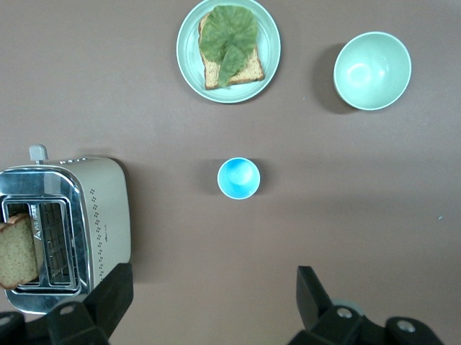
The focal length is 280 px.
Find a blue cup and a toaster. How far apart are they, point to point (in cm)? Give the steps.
Blue cup: pixel (239, 177), depth ≈ 58.3 cm
Toaster: pixel (74, 199), depth ≈ 42.7 cm
Offset across the image ≈ 26.0 cm
Depth offset = 58.3 - 42.7 = 15.6 cm
Straight-line distance = √(offset across the image² + depth offset²) = √(26.0² + 15.6²) = 30.3 cm
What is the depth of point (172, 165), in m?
0.595
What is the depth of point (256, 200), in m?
0.596
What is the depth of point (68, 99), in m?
0.583
